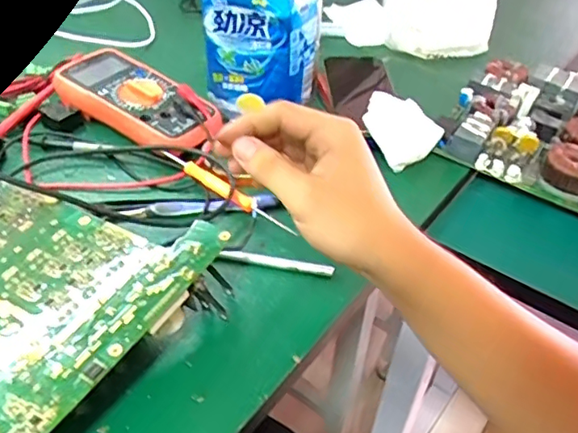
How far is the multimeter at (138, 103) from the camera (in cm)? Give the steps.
Edges: (64, 64), (205, 141)
True size: about 16.1 cm
Size in the image = sqrt((205 - 64)^2 + (141 - 64)^2) = 161 px
Focal length: about 570 px
Distance = focal length * true size / size in the image = 570 * 16.1 / 161 = 57.0 cm
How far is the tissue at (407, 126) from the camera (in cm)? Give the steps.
Edges: (369, 98), (428, 154)
True size: about 7.8 cm
Size in the image = sqrt((428 - 369)^2 + (154 - 98)^2) = 81 px
Distance = focal length * true size / size in the image = 570 * 7.8 / 81 = 54.9 cm
